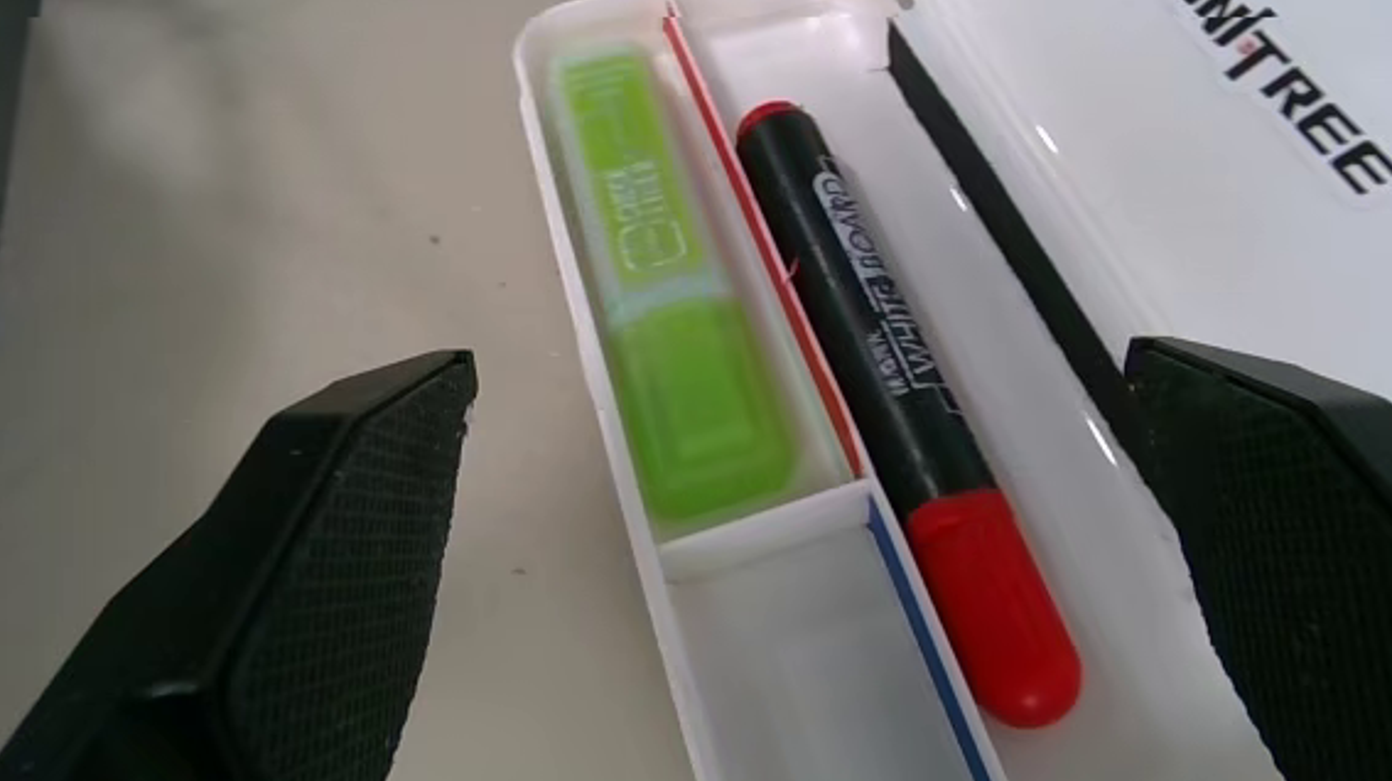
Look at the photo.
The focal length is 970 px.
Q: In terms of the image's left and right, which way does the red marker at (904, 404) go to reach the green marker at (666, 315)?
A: left
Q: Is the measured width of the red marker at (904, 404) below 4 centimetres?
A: yes
